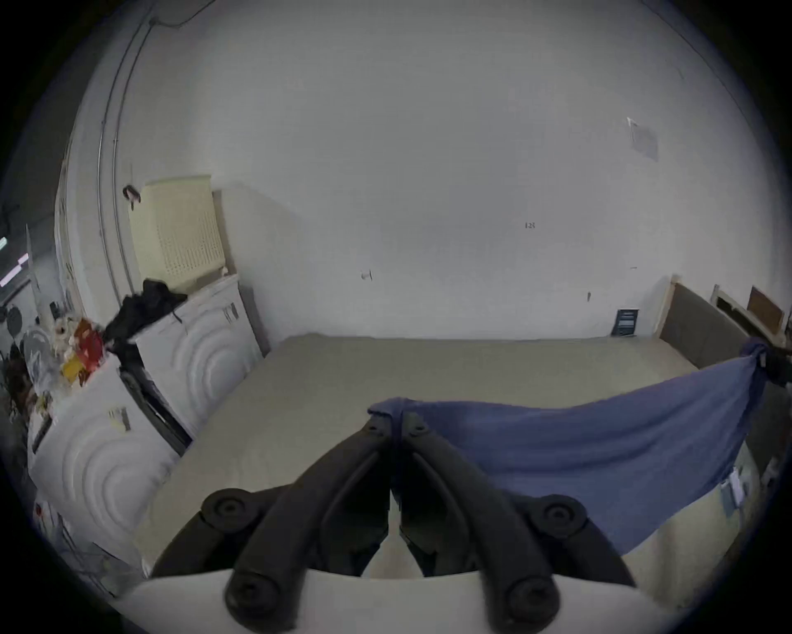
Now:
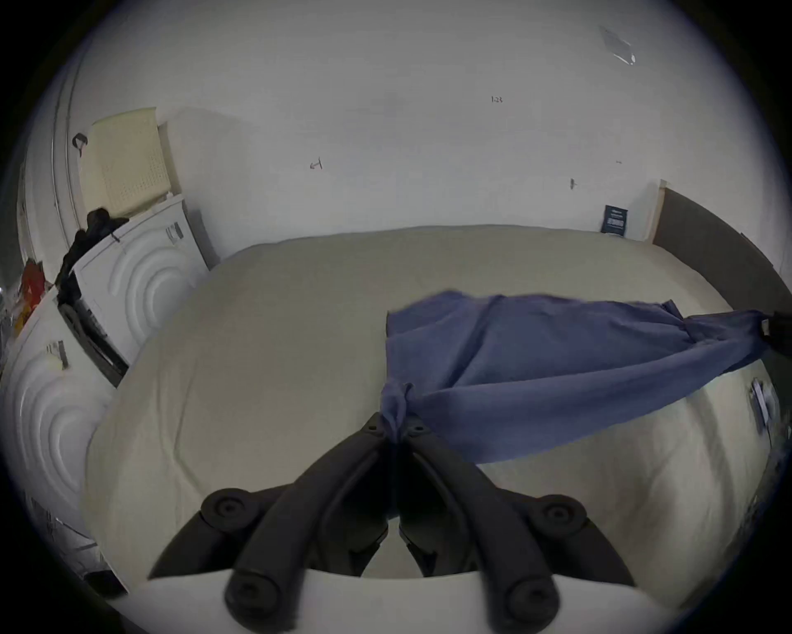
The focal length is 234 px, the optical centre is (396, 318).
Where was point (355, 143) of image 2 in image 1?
[403, 263]
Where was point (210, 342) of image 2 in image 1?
[285, 444]
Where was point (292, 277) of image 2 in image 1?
[350, 392]
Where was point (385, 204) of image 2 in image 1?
[425, 318]
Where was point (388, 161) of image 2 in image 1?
[431, 283]
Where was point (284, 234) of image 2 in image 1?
[333, 330]
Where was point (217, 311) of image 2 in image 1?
[285, 412]
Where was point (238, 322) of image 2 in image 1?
[309, 431]
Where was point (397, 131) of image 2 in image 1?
[441, 256]
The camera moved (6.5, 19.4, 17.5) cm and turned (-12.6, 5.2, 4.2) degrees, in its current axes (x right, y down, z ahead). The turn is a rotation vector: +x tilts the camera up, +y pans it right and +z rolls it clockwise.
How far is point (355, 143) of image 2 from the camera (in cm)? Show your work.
In image 1: (403, 263)
Lens distortion: too large to triangulate
Depth by eye ≈ 64.0 cm
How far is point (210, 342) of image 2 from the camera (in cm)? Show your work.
In image 1: (285, 444)
Lens distortion: too large to triangulate
Depth by eye ≈ 39.3 cm
